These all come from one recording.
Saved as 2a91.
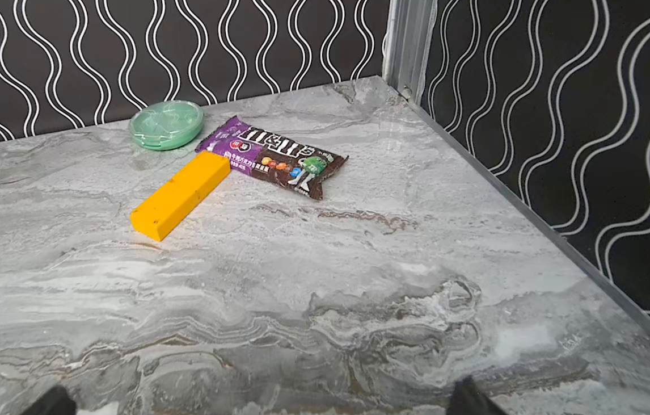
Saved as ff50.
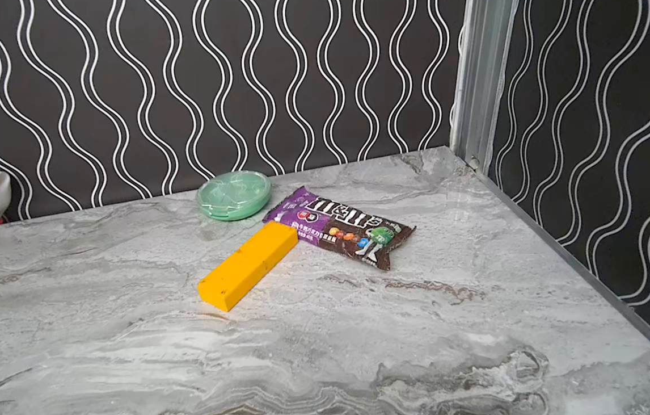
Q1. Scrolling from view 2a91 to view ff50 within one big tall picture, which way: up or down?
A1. Up.

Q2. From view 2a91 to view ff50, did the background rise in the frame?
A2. No.

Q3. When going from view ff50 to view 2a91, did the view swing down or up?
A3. Down.

